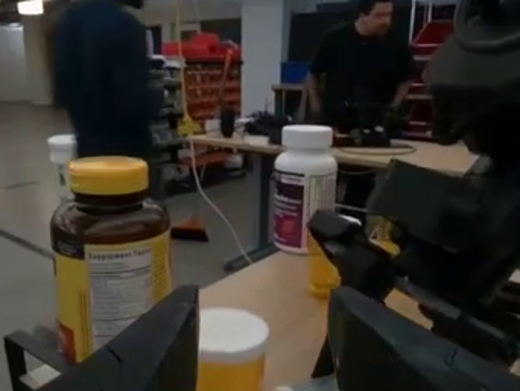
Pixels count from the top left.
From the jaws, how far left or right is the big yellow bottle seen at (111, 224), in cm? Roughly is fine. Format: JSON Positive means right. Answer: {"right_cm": -8}
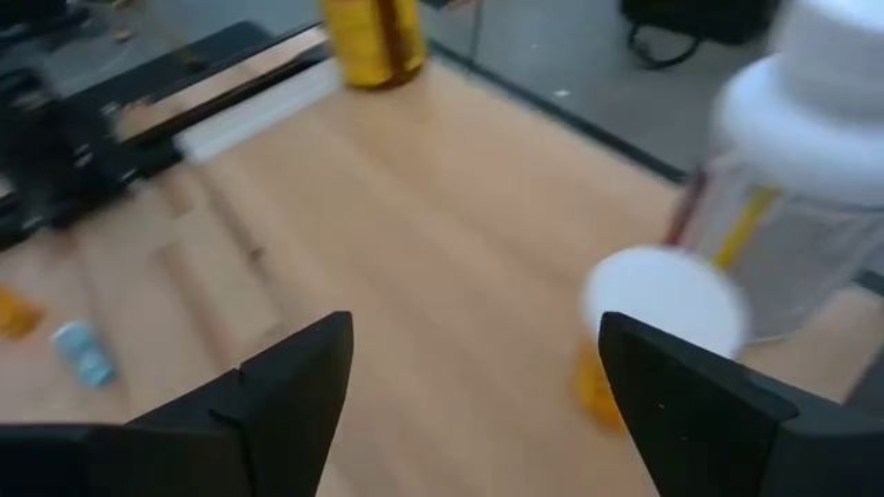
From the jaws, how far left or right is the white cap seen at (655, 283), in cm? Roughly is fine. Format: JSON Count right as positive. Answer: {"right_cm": 6}
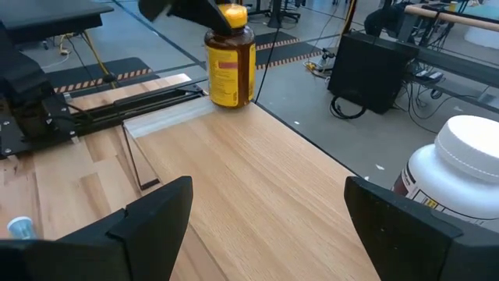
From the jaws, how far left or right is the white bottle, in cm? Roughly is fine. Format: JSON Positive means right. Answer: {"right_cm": 13}
